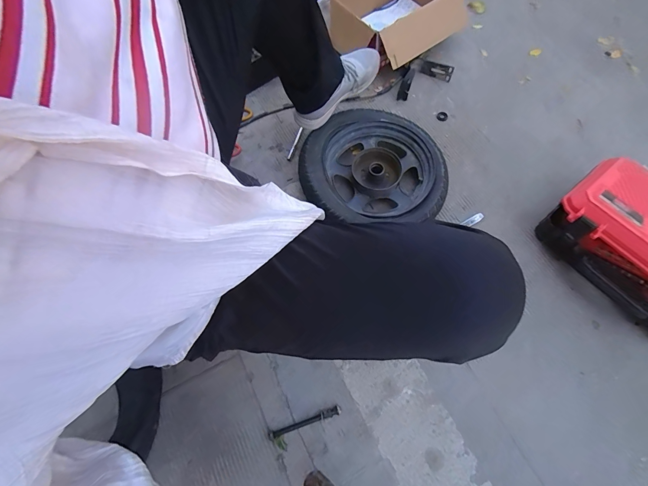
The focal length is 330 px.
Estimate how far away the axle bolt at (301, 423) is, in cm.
63.0
